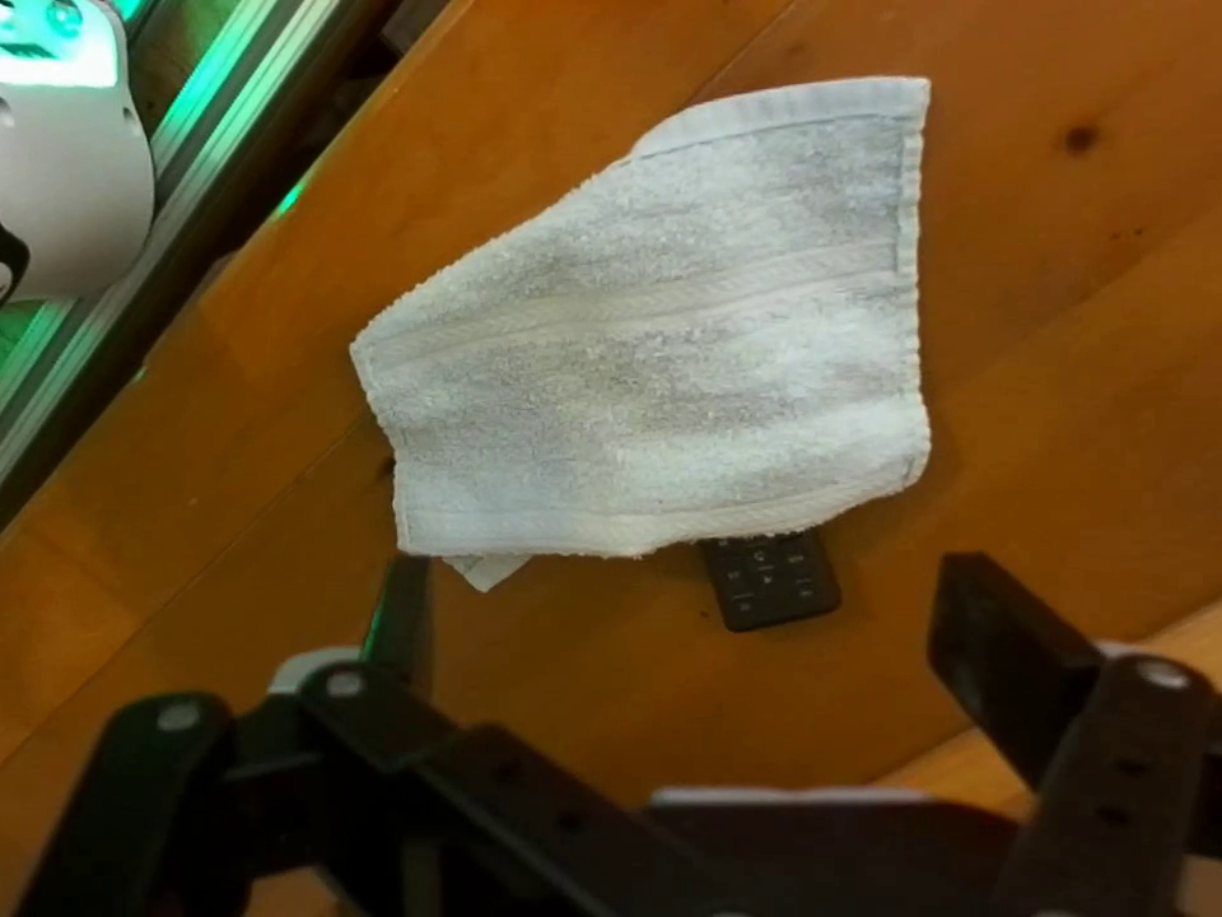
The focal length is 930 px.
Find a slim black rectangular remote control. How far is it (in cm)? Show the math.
Pixel: (775, 591)
Opposite edges: (715, 590), (830, 563)
Size in pixels = √((830 - 715)² + (590 - 563)²) = 118 px
True size ≈ 5.0 cm
Distance = focal length × true size / size in pixels = 930 × 5.0 / 118 = 39.4 cm
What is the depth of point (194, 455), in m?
0.45
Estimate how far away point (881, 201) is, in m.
0.32
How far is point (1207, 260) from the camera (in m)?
0.33
